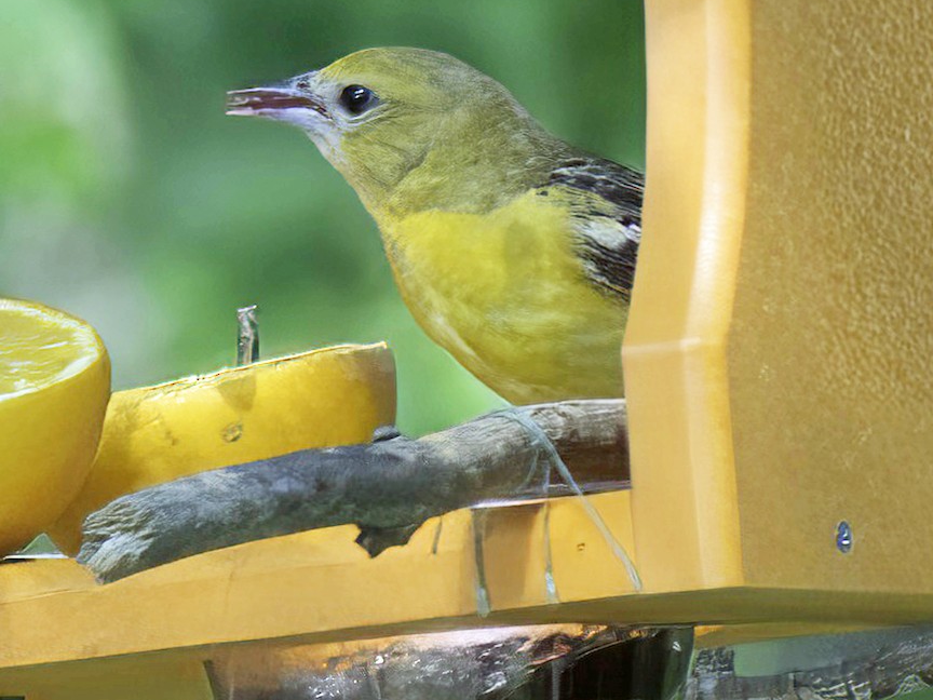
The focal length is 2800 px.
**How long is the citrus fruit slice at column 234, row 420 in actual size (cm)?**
Approximately 7.2 centimeters

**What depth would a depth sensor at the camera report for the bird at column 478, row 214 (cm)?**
Approximately 57.0 centimeters

